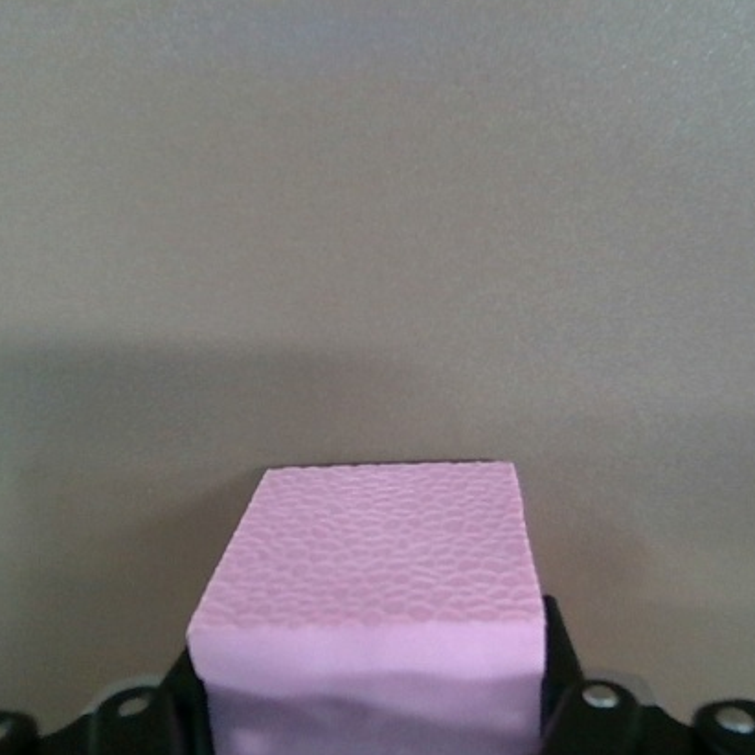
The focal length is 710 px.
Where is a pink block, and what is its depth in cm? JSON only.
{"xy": [366, 629], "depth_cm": 11.9}
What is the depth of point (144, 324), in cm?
18.2
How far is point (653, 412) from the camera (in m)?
0.18
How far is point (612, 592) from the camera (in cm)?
19.4
